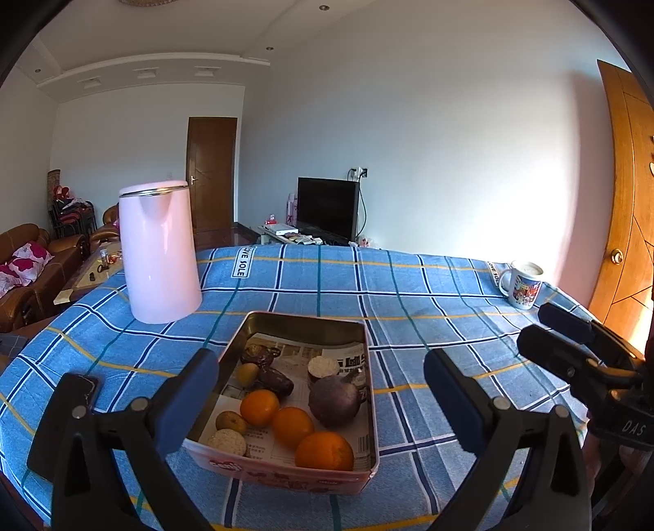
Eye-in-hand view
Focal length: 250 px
Is point [361, 421] or point [284, 364] the nearer one? point [361, 421]
Where along the depth axis is point [453, 224], counting from the camera? 1.27 m
closer one? point [521, 309] / point [302, 132] point [521, 309]
Estimate the camera's range to point [239, 110]. 3.51 m
what depth is point [276, 88] at 2.51 m
